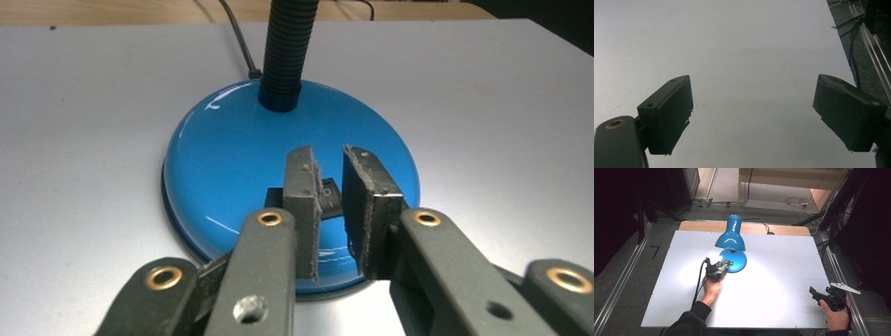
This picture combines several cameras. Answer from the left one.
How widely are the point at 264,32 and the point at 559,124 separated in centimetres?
29.0

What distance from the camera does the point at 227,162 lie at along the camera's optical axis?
149 mm

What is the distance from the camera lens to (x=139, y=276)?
2.26 inches

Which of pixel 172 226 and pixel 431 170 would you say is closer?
pixel 172 226

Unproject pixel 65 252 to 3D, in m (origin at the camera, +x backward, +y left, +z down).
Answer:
(-0.131, 0.101, 0.037)

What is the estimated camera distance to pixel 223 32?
0.278 meters

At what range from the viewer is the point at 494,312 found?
1.92 inches

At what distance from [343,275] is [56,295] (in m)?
0.116

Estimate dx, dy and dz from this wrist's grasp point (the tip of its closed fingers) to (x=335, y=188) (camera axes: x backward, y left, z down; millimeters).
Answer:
(-32, -8, 8)

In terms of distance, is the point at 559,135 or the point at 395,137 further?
the point at 559,135

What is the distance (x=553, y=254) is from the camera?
0.585 ft

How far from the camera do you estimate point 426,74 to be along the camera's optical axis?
29.4 cm

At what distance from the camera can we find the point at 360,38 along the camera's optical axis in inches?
12.55

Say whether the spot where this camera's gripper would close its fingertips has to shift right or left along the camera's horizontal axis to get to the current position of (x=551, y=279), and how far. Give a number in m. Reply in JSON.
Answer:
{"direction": "right", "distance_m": 0.036}

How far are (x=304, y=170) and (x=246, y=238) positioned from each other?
0.032 metres

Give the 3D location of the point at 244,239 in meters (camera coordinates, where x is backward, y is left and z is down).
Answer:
(-0.066, 0.011, 0.016)

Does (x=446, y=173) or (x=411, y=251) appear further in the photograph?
(x=446, y=173)

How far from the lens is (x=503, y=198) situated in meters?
0.202

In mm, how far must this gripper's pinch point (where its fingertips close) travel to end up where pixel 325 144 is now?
58

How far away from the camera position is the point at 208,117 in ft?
0.543

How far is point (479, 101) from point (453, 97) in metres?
0.028

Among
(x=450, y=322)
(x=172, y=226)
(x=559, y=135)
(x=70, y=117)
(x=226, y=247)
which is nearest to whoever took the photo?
(x=450, y=322)

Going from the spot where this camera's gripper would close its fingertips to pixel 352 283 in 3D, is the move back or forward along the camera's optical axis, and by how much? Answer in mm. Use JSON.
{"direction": "forward", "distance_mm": 26}

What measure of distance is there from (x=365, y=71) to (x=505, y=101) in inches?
5.50

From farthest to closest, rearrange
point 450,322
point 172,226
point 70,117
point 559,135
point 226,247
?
1. point 559,135
2. point 70,117
3. point 172,226
4. point 226,247
5. point 450,322

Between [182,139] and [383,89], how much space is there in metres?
0.178

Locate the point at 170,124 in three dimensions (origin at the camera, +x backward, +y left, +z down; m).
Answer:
(-0.192, 0.080, -0.028)
